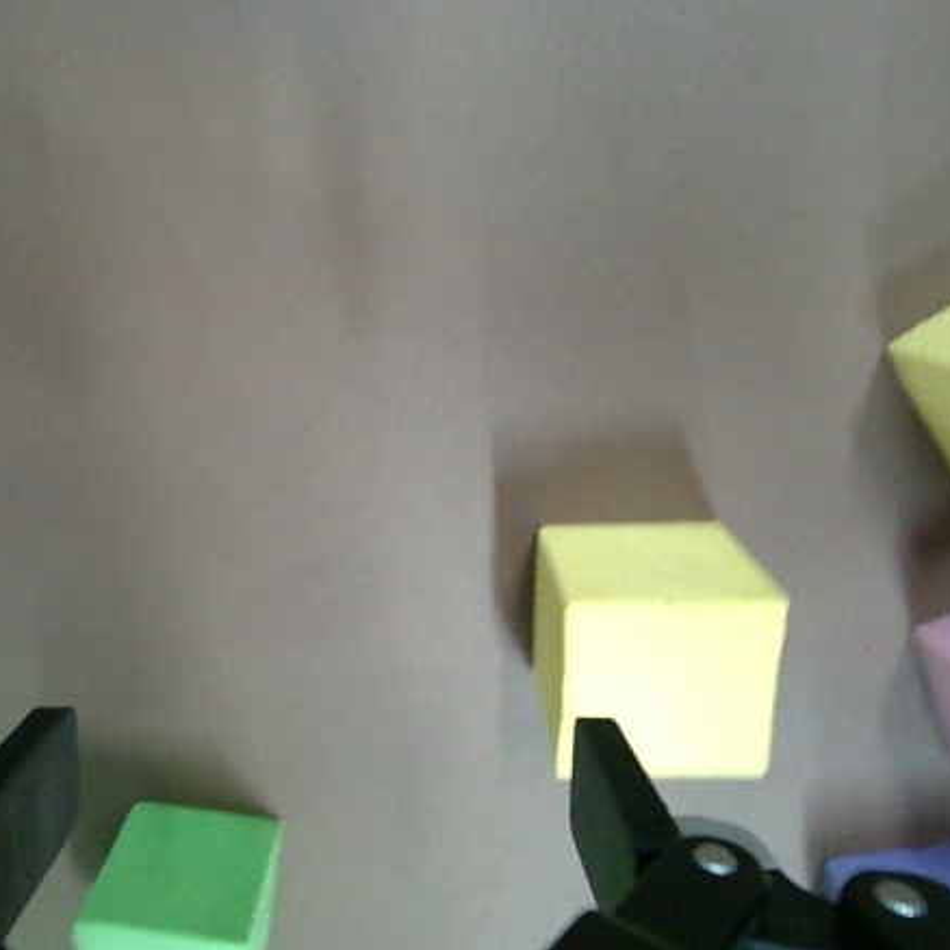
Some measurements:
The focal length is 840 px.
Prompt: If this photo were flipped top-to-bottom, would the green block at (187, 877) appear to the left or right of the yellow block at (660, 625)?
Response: left

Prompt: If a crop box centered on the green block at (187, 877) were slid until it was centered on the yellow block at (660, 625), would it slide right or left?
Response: right

